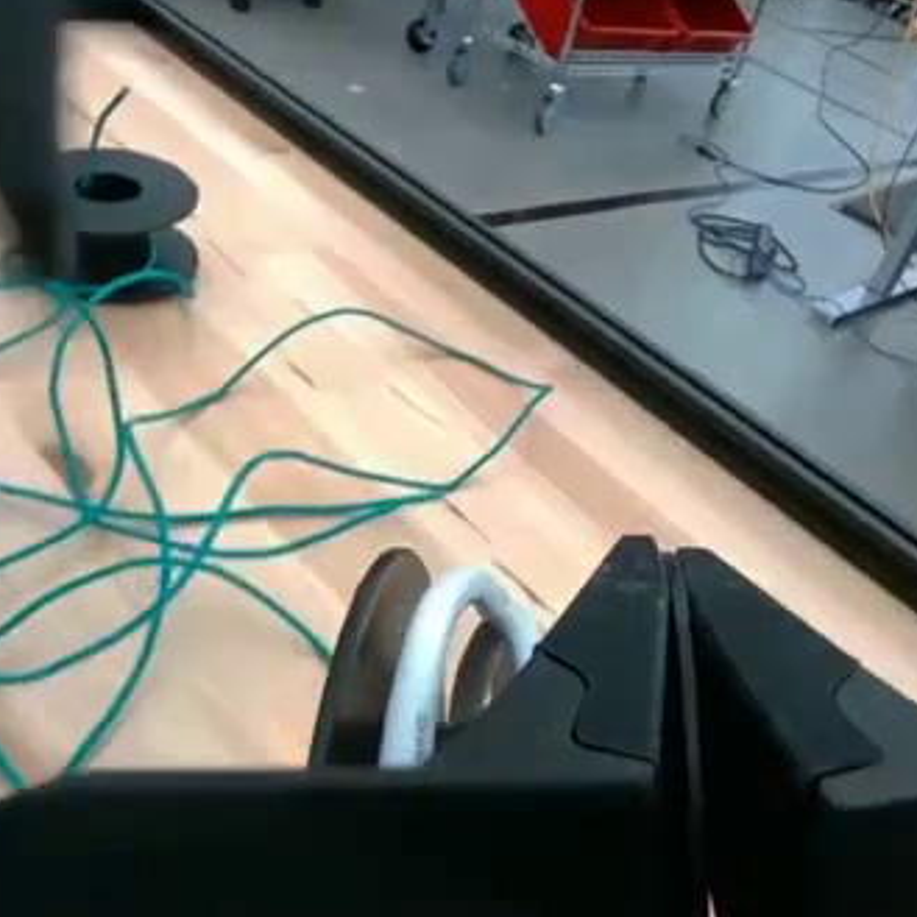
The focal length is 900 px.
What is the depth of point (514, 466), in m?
0.355
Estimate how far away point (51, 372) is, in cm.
32.1
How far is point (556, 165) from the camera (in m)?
2.805
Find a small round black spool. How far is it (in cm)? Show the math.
Pixel: (129, 193)
Endpoints: (129, 151), (129, 302)
Span in the image = 302 - 151 = 151 px
Actual span ≈ 6.4 cm
Depth = focal length · actual span / span in the image = 900 · 6.4 / 151 = 38.1 cm
